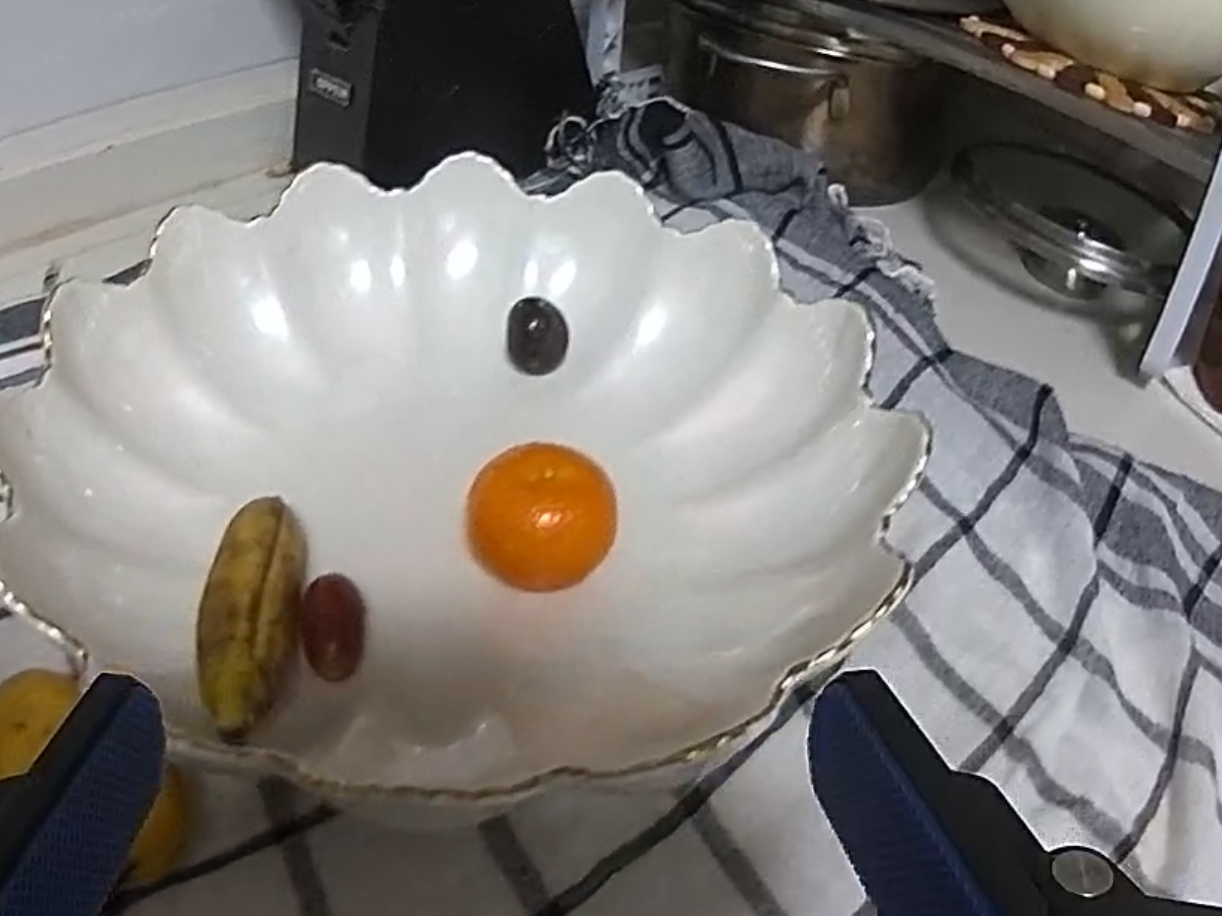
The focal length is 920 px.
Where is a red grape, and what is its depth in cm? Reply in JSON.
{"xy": [334, 625], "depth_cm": 25.5}
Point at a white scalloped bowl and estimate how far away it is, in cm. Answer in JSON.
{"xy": [324, 327], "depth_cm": 36.9}
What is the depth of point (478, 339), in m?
0.376
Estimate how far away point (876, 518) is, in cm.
24.1
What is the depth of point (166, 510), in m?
0.299
